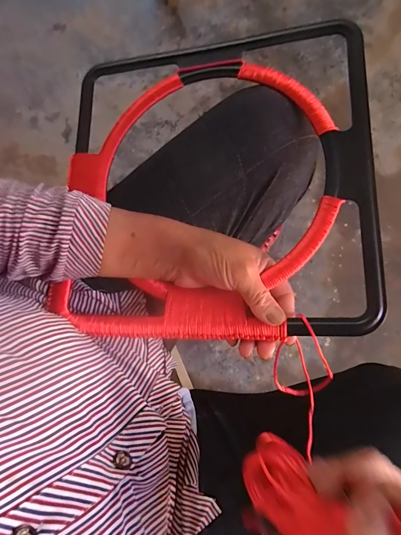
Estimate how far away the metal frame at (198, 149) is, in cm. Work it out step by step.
Opposite edges: (49, 286), (386, 284)
Actual span ≈ 35.7 cm
Span in pixels = √((386 − 49)² + (286 − 284)²) = 337 px
Focal length ≈ 320 px
Distance = focal length × actual span / span in pixels = 320 × 35.7 / 337 = 33.9 cm
